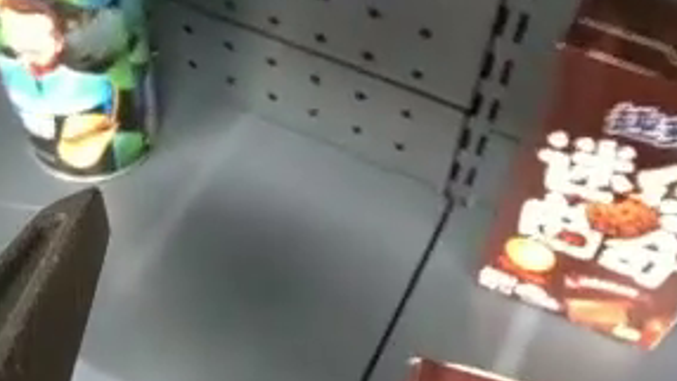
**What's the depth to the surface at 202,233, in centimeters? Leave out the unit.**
37.9

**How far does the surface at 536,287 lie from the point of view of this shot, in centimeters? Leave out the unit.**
35.2

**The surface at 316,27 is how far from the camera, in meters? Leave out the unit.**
0.364

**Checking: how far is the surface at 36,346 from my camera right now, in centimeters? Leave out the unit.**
9.3

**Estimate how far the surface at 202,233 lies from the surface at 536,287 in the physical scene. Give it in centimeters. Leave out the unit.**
16.1

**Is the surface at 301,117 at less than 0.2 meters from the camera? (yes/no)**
No

